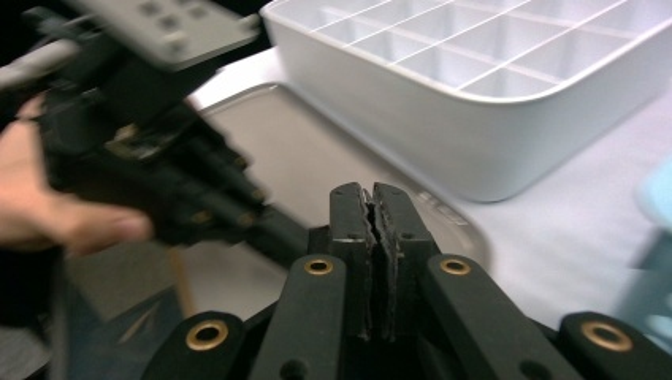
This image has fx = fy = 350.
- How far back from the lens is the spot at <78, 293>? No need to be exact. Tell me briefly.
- 22 centimeters.
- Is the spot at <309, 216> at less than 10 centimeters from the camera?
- No.
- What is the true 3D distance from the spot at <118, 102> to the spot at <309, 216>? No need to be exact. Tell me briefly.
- My estimate is 13 centimeters.
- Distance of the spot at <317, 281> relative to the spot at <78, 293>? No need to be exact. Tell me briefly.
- That's roughly 23 centimeters.
